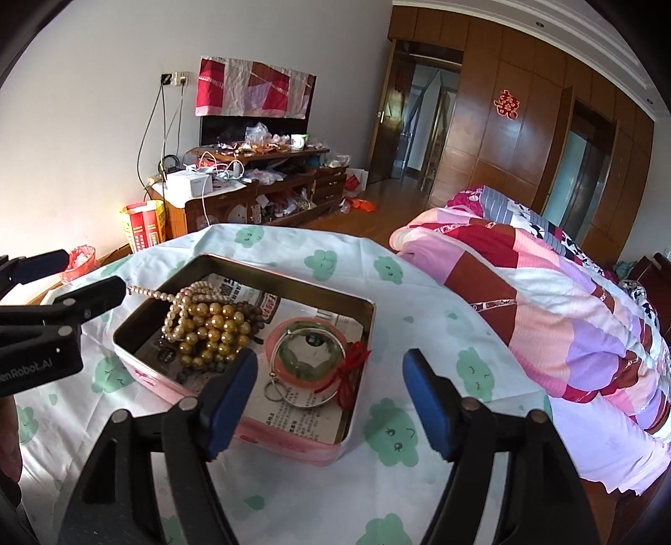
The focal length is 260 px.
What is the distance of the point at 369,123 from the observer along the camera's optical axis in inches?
100.58

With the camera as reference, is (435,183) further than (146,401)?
Yes

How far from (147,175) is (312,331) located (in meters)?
1.44

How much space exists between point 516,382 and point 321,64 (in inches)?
92.30

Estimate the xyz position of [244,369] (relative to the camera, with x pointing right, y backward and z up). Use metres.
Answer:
(-0.033, -0.095, -0.033)

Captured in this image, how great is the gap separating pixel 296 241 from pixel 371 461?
30.9cm

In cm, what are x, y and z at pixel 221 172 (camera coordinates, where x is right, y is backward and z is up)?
(-54.8, -115.4, 58.2)

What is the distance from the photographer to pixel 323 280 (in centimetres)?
32.5

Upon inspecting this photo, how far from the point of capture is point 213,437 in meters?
0.06

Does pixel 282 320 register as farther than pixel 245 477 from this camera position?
Yes

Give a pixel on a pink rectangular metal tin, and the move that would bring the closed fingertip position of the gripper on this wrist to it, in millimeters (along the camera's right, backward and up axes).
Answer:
(289, 440), offset (-23, -1, -54)

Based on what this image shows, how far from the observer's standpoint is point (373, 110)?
8.097 ft

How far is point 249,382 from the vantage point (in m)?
0.10

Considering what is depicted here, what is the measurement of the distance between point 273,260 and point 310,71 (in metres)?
2.03

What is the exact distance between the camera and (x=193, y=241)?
1.097 feet

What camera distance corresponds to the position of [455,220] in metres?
0.81

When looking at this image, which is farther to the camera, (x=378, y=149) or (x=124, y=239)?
(x=378, y=149)

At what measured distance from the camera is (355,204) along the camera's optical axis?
7.511ft
